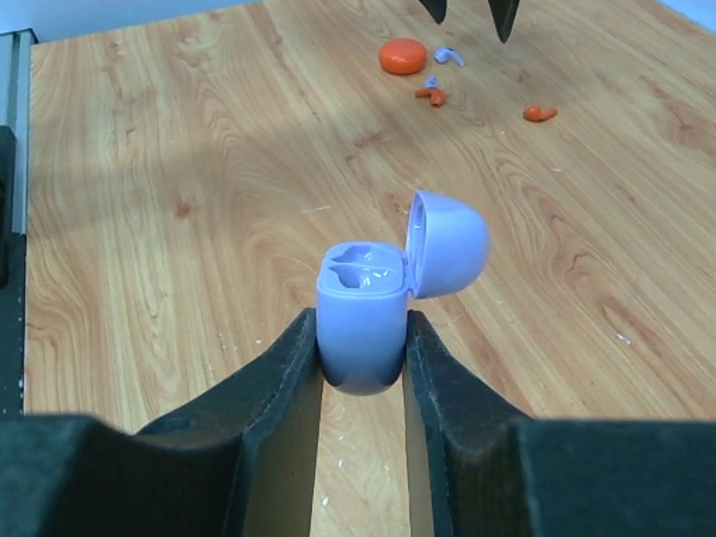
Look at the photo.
Input: Need depth of the spot at <293, 374> from the camera. No need to be exact. Don't use digits.
Output: ten centimetres
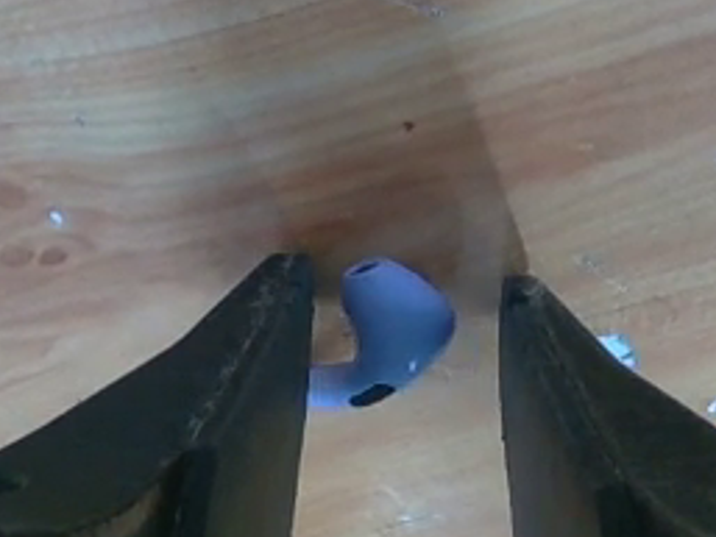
Input: Need depth of the spot at <243, 535> from the camera. No need to be exact. Don't use digits.
Output: ten centimetres
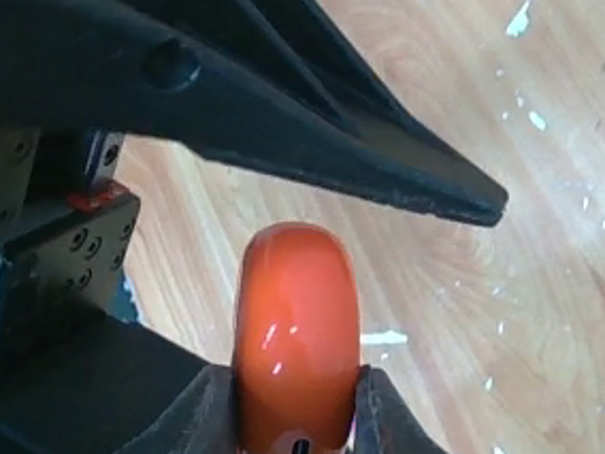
Input: Need depth of the spot at <248, 116> from the camera. No need to be exact. Don't use digits.
Output: fourteen centimetres
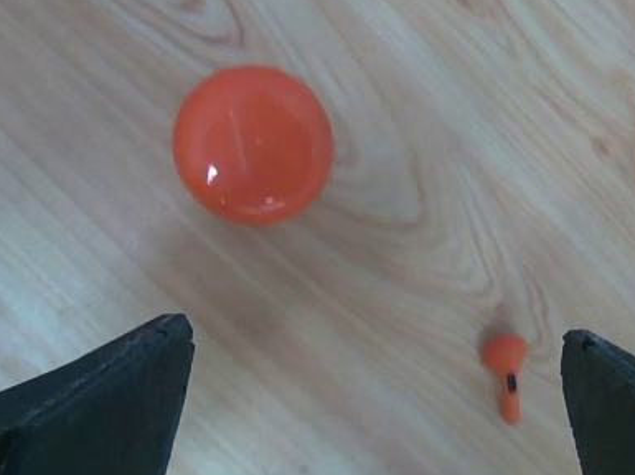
Input: Need depth of the spot at <507, 259> from the camera. No need to be exact. Don't use digits.
Output: twenty-three centimetres
